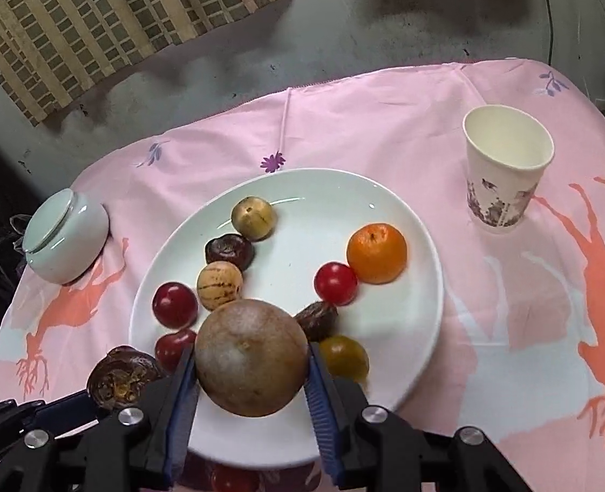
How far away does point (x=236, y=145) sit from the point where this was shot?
Roughly 0.407 m
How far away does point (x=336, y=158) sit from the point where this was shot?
Roughly 0.343 m
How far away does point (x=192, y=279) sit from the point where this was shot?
Roughly 0.302 m
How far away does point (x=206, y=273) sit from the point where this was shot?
Roughly 0.250 m
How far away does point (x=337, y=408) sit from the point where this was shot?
Roughly 0.082 m
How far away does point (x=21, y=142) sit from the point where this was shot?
Roughly 0.939 m
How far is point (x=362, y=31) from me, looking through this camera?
Roughly 0.745 m
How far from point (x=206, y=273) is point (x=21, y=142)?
Roughly 1.330 m
